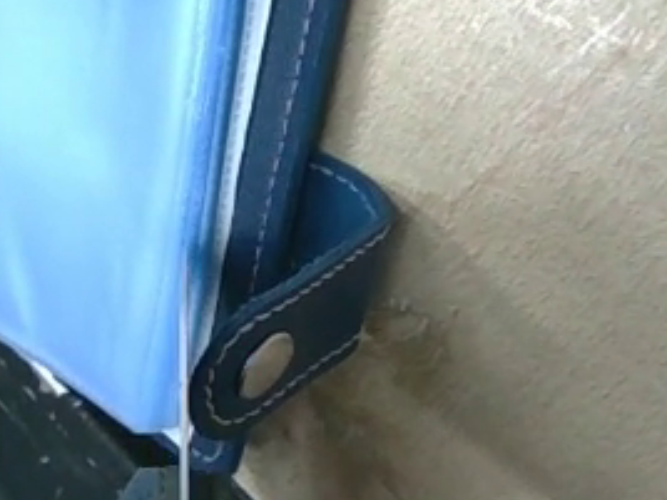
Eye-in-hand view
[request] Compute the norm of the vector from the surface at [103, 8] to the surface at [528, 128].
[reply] Estimated: 6.5 cm.
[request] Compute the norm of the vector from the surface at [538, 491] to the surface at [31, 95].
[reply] Estimated: 10.0 cm.
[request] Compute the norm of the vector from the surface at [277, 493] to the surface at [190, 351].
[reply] Estimated: 3.7 cm.
